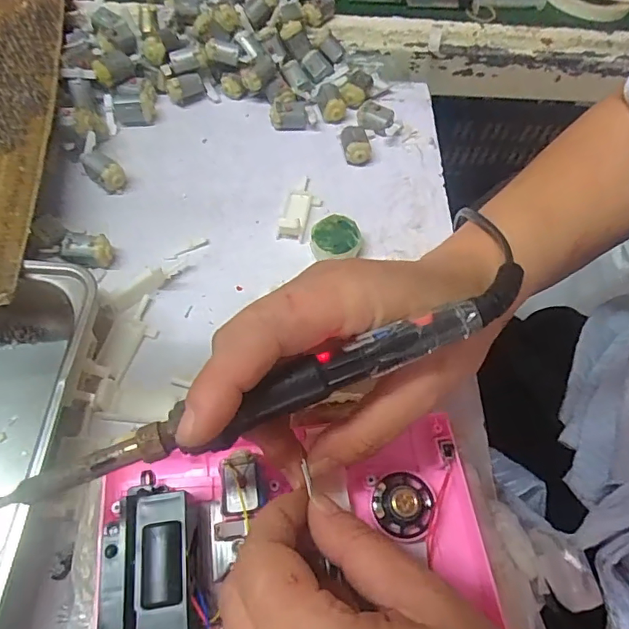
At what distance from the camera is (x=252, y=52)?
408mm

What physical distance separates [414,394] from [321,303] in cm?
5.6

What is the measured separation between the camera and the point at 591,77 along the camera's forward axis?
46.2 cm

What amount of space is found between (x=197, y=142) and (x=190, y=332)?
6.41 inches

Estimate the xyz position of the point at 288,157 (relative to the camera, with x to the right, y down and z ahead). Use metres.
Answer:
(-0.020, -0.122, 0.380)

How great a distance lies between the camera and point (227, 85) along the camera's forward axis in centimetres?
39.5

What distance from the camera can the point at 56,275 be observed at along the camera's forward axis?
0.268m

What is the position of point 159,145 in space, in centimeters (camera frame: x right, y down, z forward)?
(-11.8, -12.8, 37.3)

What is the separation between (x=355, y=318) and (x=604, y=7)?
0.526 metres

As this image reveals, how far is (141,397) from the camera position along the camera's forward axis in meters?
0.280

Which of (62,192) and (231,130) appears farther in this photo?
(231,130)

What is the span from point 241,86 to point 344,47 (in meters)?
0.104

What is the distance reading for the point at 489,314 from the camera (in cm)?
17.8

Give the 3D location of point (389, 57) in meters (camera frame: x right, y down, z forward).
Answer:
(0.066, -0.226, 0.432)

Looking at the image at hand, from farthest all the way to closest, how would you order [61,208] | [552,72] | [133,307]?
[552,72]
[61,208]
[133,307]

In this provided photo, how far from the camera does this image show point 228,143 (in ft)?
1.253

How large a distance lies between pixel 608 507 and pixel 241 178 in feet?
0.991

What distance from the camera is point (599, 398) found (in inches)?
12.19

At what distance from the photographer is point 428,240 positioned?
0.350m

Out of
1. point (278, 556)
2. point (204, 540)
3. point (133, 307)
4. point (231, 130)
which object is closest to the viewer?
point (278, 556)

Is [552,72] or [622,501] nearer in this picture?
[622,501]

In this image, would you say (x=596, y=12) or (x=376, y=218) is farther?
(x=596, y=12)

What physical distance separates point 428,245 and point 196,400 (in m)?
0.240
